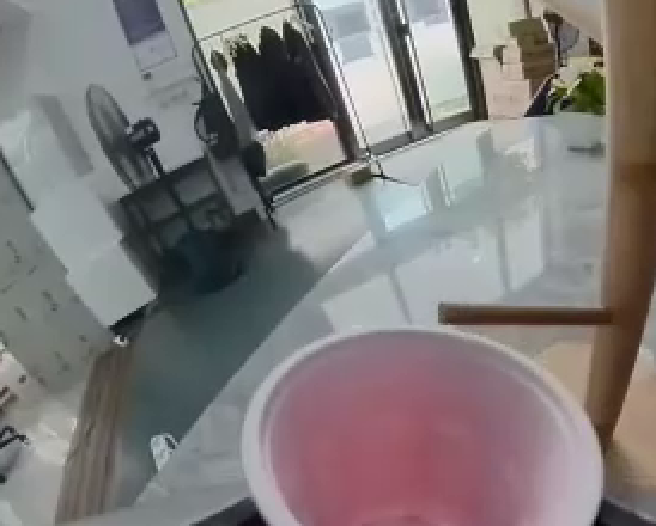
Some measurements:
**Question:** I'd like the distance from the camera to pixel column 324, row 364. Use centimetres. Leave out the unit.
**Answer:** 6.7

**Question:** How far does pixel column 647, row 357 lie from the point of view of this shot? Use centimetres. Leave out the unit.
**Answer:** 17.9

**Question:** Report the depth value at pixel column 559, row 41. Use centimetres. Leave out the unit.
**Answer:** 318.4

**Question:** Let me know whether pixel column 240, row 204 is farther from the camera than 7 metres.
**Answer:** nope

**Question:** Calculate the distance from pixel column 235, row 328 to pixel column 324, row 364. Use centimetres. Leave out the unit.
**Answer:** 203.5

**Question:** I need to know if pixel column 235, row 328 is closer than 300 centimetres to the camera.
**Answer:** yep

